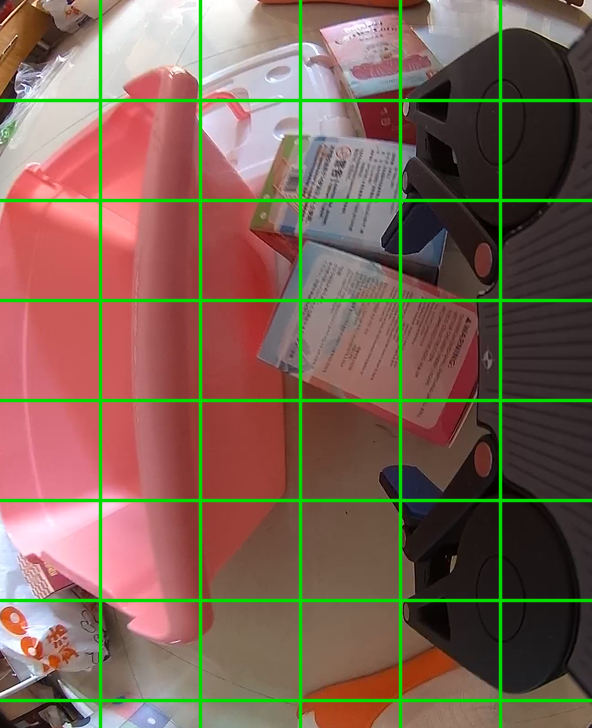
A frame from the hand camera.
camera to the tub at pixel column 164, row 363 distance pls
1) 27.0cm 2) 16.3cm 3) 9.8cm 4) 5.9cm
3
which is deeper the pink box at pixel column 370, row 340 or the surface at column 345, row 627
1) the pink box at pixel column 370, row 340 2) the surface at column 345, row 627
2
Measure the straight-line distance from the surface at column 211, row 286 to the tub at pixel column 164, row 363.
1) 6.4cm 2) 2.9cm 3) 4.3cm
1
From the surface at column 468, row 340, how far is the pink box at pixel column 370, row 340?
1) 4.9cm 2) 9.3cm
1
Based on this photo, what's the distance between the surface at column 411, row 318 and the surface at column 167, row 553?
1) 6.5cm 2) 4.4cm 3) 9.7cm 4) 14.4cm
4
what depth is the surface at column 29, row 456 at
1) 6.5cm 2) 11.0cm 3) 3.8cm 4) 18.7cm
4
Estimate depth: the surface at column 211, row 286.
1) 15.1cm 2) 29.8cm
1
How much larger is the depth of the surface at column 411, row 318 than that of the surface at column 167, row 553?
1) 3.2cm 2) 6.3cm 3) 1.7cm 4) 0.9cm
2
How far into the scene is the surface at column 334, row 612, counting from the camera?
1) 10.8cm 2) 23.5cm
2
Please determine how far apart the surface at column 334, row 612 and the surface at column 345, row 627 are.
2.0cm
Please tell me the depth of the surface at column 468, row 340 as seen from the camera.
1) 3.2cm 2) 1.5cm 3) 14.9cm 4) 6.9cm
3
